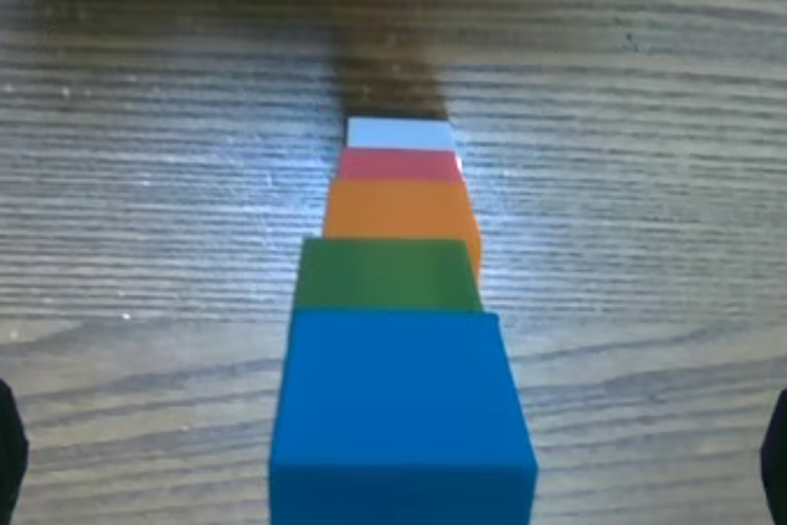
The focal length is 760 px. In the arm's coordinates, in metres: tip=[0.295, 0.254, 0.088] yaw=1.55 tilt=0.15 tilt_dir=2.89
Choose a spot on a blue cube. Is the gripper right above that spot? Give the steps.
Blue cube: pixel (400, 461)
Spot straight below the gripper: (391, 425)
Offset right in the image ≈ 0.001 m
Offset up in the image ≈ 0.009 m (measured parallel to the ground, though from here the point appears below the landing spot)
Image right, in the arm's axes = (cos(yaw), sin(yaw)) = (cos(1.55), sin(1.55)) = (0.021, 1.000)
Image up, in the arm's axes = (-sin(yaw), cos(yaw)) = (-1.000, 0.021)
Move = offset right × image right + offset up × image up = 0.001 × (0.021, 1.000) + 0.009 × (-1.000, 0.021) = (-0.009, 0.001) m
Goal = tip + move = (0.295, 0.254) + (-0.009, 0.001) = (0.286, 0.255) m
Length of the move = √((-0.009)² + 0.001²) = 0.009 m
Lined up (within 0.02 m)? 0.009 < 0.02, so yes
